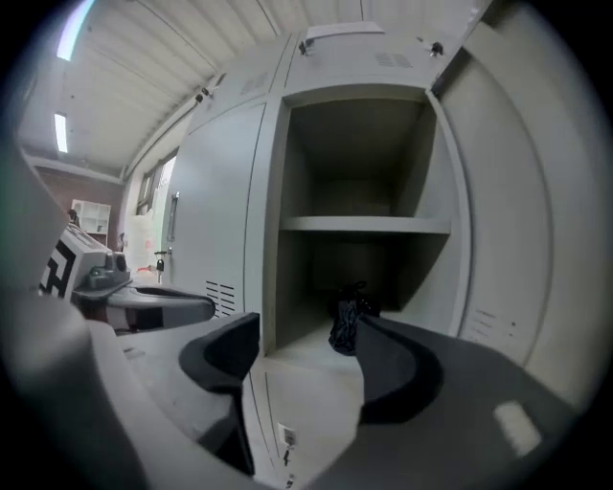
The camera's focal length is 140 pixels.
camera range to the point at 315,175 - 20.1 in
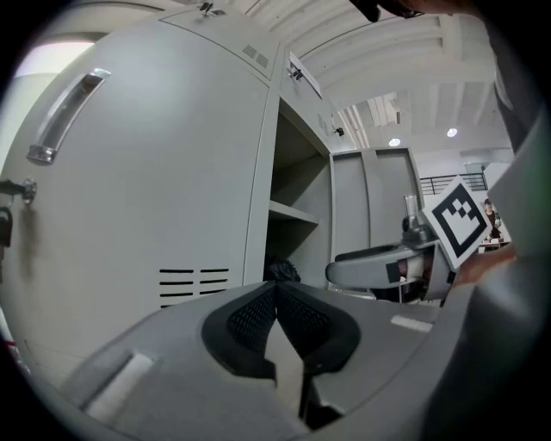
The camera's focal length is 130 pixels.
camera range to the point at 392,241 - 10.4 in
